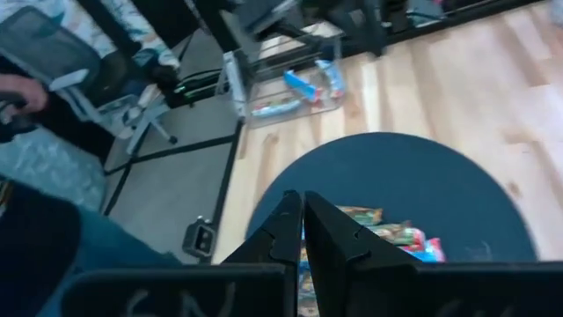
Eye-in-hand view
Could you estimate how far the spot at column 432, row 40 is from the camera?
About 567 mm
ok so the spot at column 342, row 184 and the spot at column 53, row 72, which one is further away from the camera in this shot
The spot at column 53, row 72
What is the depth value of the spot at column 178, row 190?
About 1898 mm
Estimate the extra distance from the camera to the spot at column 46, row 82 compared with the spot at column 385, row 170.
About 1408 mm
